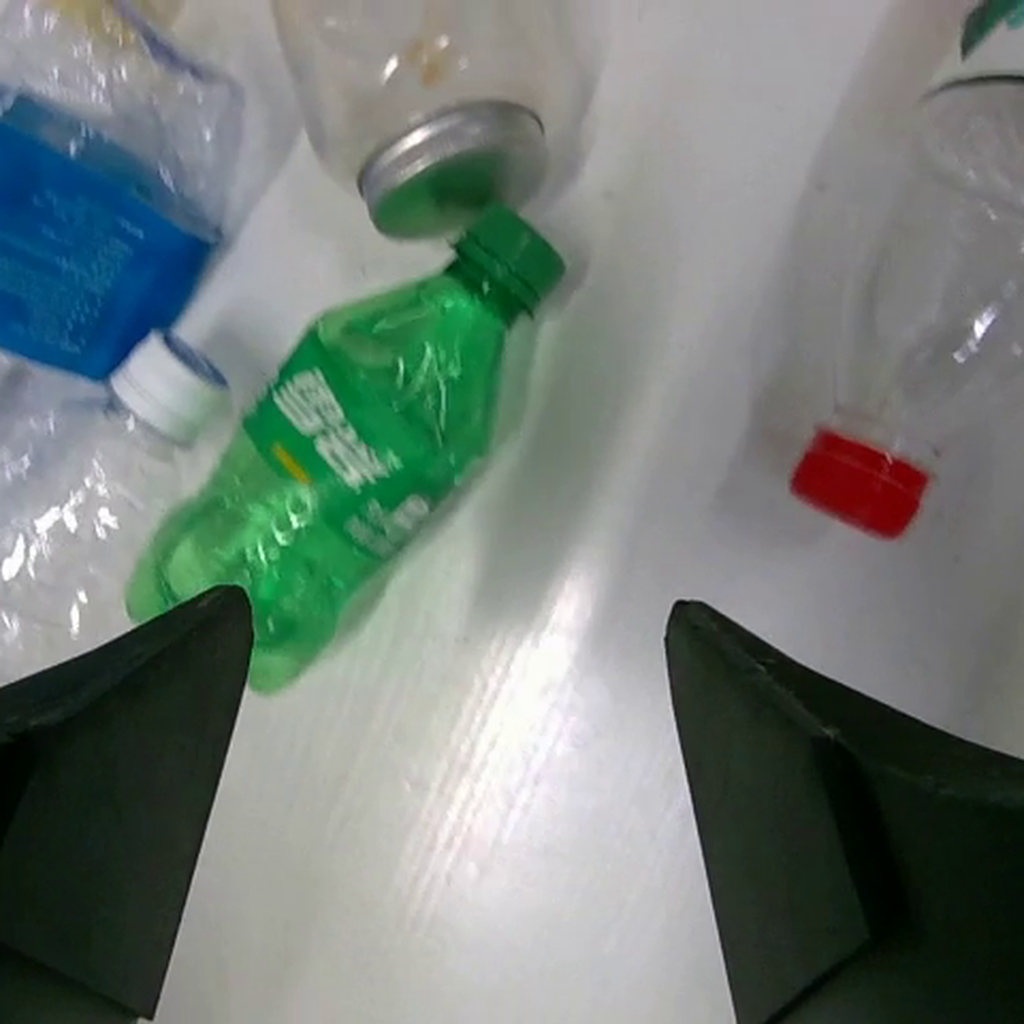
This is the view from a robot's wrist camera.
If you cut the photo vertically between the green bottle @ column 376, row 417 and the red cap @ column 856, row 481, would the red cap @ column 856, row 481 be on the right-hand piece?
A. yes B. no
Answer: A
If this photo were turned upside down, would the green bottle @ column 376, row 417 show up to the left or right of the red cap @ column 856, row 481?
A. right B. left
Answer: A
